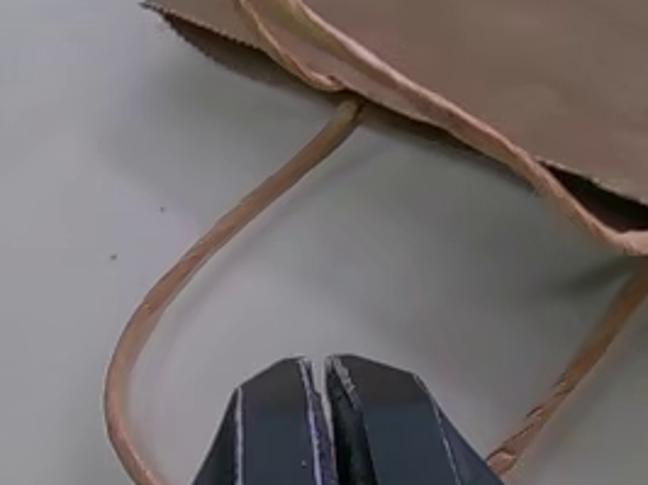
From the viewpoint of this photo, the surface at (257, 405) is 7.9 cm away.
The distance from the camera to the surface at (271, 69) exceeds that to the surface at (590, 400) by 6.3 cm.
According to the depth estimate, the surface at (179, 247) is 18.8 cm from the camera.
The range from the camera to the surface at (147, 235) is 19.1 cm.
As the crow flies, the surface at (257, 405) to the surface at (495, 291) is 9.6 cm.
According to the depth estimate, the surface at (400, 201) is 18.6 cm from the camera.
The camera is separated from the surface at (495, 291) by 16.9 cm.
